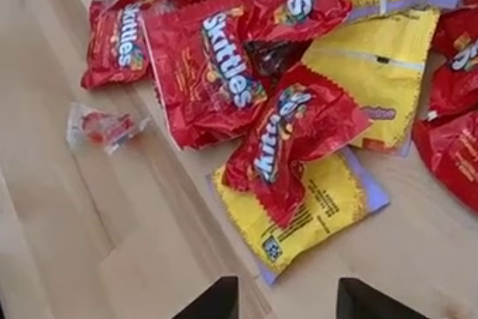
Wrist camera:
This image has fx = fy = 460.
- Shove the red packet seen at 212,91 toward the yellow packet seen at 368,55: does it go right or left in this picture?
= right
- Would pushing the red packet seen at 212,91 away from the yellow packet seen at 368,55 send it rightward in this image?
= no
